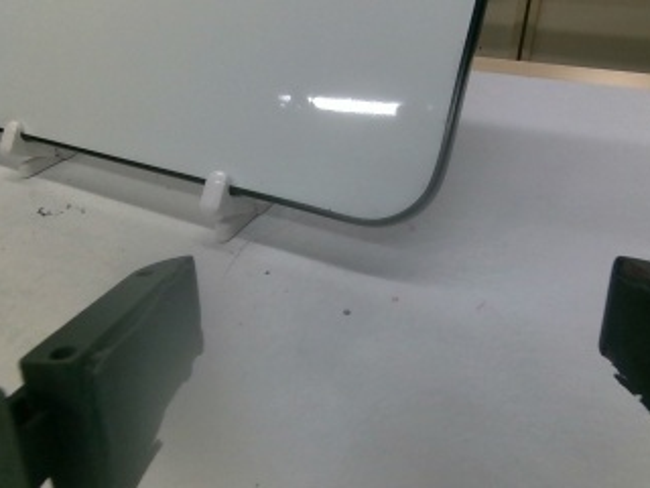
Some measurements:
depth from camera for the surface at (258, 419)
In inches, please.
Roughly 6.3 inches.

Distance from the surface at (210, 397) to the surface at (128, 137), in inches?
Roughly 6.2 inches.

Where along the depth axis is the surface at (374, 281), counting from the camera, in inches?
Roughly 8.0 inches.

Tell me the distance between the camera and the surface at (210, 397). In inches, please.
Roughly 6.7 inches.

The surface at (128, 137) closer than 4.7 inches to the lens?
No.

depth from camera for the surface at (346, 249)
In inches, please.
Roughly 8.8 inches.

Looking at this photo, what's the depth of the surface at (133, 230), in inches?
Roughly 9.9 inches.

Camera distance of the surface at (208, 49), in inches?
Roughly 9.1 inches.

